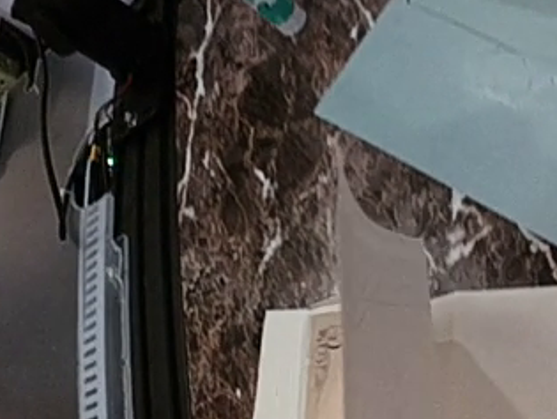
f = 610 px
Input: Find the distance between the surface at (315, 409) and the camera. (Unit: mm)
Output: 305 millimeters.
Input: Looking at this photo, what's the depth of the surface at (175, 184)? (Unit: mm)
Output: 459 millimeters.
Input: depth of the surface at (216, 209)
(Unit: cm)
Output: 41.7 centimeters.
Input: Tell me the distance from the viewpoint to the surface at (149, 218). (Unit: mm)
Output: 468 millimeters.
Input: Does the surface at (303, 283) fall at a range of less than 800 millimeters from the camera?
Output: Yes.
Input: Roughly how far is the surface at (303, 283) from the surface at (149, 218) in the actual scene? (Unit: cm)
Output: 17.3 centimeters.
